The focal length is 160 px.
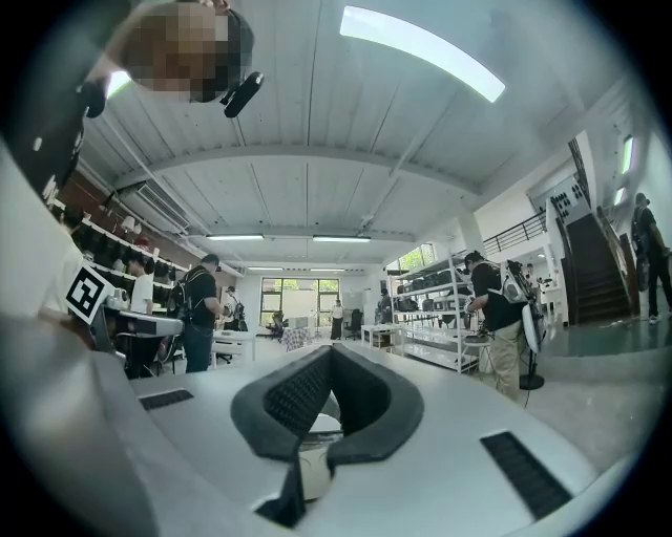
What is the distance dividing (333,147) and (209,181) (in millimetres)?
1834

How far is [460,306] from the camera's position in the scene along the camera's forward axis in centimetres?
192.1

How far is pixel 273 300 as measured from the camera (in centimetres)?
488.6

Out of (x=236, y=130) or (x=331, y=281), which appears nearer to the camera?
(x=236, y=130)

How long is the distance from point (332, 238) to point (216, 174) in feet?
7.119

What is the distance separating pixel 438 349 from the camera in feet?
8.420

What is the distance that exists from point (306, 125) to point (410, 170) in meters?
1.281

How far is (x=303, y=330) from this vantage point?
3325mm

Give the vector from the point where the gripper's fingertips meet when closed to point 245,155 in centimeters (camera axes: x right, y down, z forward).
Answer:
(-93.7, -122.5, 124.0)

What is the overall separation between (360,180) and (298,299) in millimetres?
4055

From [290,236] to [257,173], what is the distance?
4.929 feet

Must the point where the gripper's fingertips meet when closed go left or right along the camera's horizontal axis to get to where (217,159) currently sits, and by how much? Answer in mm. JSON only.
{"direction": "left", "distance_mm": 1268}

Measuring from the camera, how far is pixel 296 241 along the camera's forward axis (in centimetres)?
387.1

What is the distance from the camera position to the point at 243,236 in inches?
107.57

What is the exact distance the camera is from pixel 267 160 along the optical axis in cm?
145.7

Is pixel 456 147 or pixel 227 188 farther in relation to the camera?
pixel 227 188

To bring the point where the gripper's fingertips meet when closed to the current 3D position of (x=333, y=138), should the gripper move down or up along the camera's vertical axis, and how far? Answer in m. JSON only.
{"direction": "up", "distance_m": 1.425}

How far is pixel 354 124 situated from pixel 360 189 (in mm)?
1012

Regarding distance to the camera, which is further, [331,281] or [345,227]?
[331,281]

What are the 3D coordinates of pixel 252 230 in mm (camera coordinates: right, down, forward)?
(-1721, -760, 3073)

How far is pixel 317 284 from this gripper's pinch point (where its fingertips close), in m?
5.182

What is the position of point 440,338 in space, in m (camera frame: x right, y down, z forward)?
(1.707, 1.162, 2.148)

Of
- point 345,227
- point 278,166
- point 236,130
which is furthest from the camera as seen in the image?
point 345,227

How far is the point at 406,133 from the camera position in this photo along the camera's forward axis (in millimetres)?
1318

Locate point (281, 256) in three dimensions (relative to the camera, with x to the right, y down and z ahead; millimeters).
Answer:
(-1629, -306, 4767)

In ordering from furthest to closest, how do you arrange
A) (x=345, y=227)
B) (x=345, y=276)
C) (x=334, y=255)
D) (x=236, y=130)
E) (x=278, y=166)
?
(x=345, y=276) → (x=334, y=255) → (x=345, y=227) → (x=278, y=166) → (x=236, y=130)

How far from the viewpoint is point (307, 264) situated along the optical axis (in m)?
4.850
